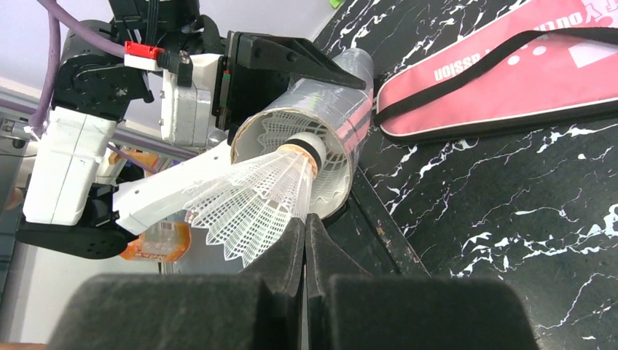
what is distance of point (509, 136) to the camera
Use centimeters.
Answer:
35.1 centimeters.
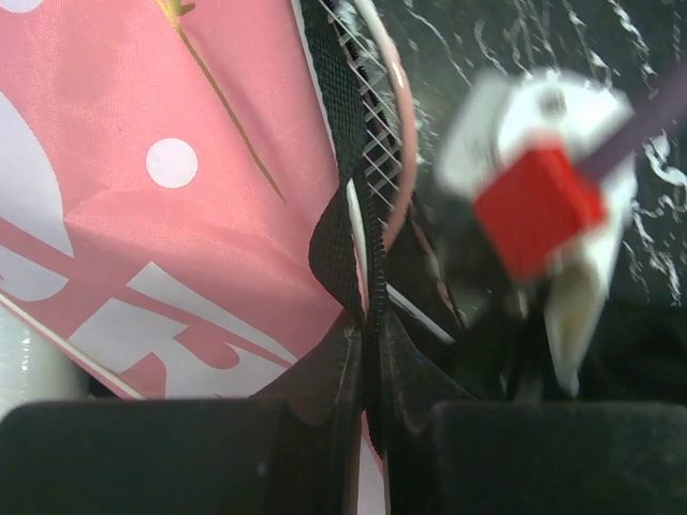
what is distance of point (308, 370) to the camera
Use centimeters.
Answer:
9.2 centimeters.
